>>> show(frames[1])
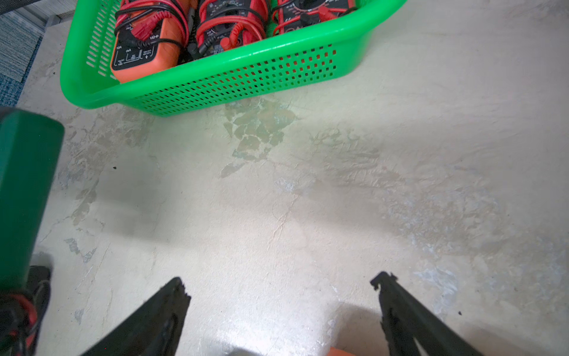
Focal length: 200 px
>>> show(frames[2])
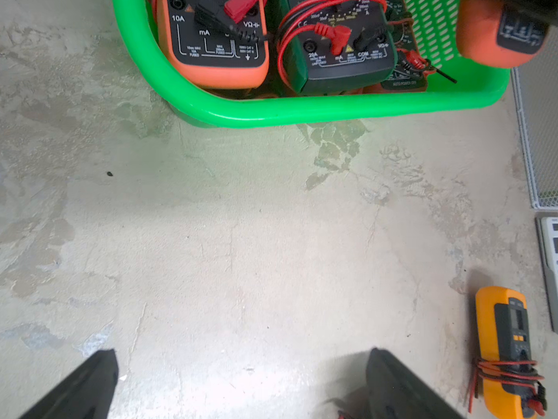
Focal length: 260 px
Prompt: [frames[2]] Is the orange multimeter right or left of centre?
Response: right

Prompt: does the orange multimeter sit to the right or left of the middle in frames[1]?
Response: left

